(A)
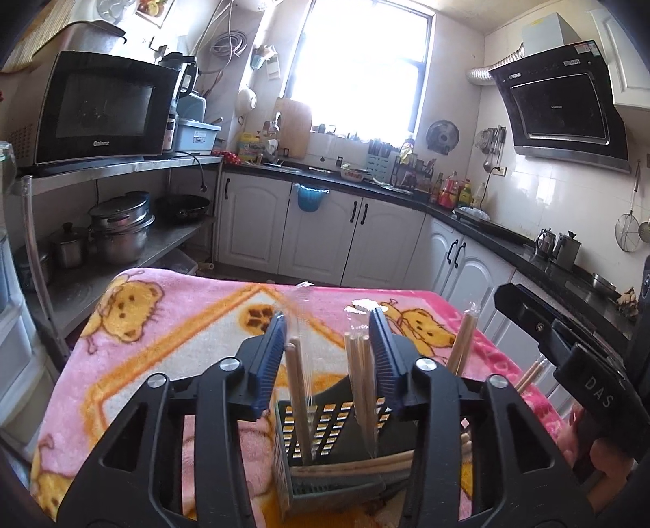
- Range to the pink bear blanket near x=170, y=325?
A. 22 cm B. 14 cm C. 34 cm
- C. 34 cm
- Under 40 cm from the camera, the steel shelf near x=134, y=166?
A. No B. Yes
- A. No
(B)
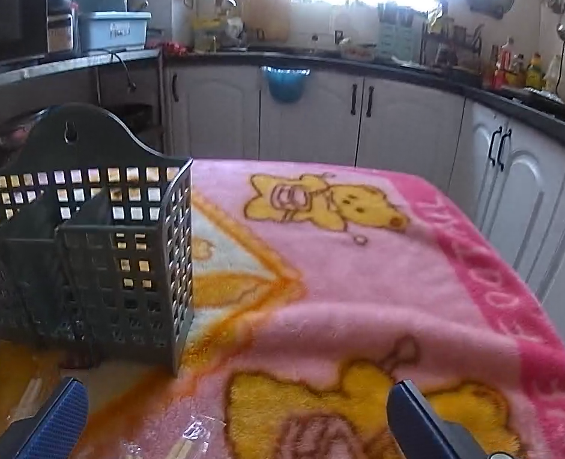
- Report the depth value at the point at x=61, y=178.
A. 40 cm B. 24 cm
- B. 24 cm
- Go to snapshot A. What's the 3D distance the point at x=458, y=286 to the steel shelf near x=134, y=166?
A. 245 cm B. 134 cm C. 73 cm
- B. 134 cm
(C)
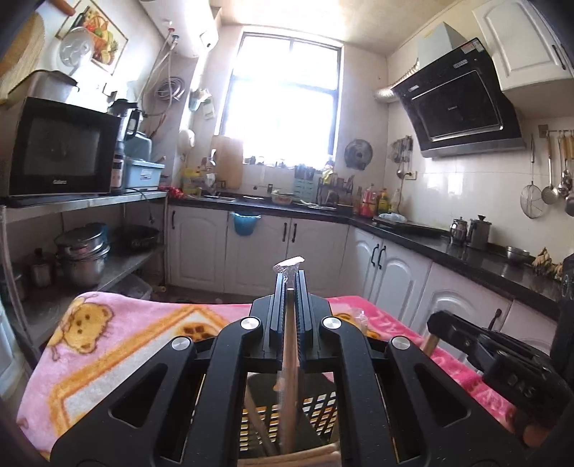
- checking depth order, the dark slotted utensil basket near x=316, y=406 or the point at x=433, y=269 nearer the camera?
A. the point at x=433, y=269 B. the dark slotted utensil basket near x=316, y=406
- B. the dark slotted utensil basket near x=316, y=406
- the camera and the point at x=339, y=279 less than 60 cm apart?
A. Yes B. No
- B. No
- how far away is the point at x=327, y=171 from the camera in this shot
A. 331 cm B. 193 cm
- B. 193 cm
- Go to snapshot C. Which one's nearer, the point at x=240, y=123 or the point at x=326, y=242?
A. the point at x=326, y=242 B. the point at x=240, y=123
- A. the point at x=326, y=242
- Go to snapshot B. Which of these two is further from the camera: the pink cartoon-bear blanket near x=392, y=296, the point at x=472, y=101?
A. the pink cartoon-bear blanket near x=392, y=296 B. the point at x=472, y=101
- B. the point at x=472, y=101
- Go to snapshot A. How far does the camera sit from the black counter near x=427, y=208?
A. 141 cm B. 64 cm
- A. 141 cm
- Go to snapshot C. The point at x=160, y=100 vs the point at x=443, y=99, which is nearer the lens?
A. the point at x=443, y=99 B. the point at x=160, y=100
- A. the point at x=443, y=99
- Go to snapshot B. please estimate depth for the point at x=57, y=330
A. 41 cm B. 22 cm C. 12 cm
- B. 22 cm
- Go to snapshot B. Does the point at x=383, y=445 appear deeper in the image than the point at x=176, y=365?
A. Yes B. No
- B. No
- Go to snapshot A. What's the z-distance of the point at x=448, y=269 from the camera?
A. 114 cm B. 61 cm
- A. 114 cm
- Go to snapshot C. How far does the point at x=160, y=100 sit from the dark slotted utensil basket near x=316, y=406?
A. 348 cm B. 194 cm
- B. 194 cm
